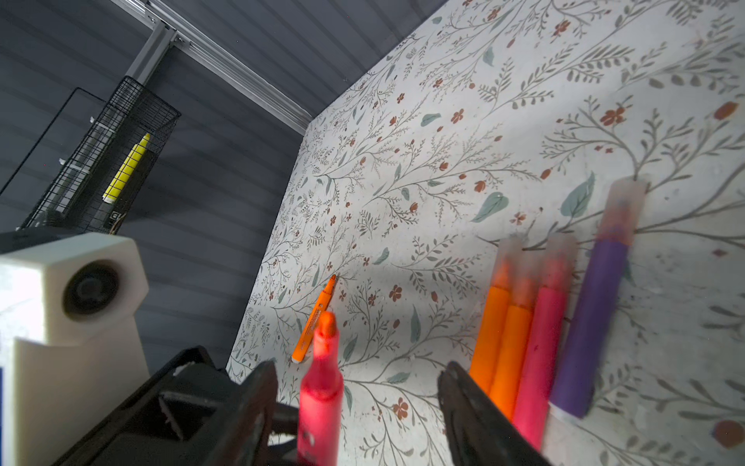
closer to camera (the pen cap near (624, 202) vs the orange pen near (306, 337)): the pen cap
viewer distance to the pink pen near (531, 406): 14.9 cm
true distance the pen cap near (624, 202) to the orange pen near (306, 337): 33.9 cm
object length the pen cap near (624, 202): 3.9 cm
